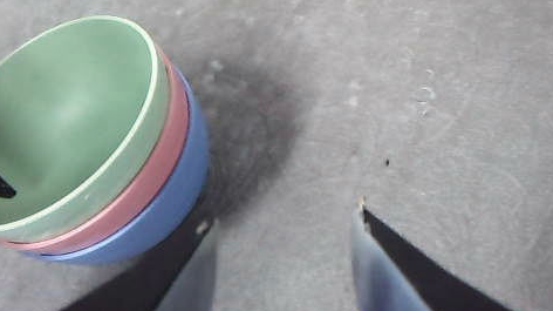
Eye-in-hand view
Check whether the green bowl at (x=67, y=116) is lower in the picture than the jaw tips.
No.

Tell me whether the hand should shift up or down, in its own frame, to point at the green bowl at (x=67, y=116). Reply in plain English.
In the tool frame, pointing straight at the green bowl at (x=67, y=116) requires the gripper to move down.

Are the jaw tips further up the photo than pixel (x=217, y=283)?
Yes.

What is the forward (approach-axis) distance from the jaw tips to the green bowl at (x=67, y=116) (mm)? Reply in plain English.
The fingertips would draw even with the green bowl at (x=67, y=116) after a forward move of 241 millimetres.

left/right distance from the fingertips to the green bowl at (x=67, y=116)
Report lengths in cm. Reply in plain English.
The lateral offset of the green bowl at (x=67, y=116) from the gripper fingertips is 15.6 centimetres to the left.

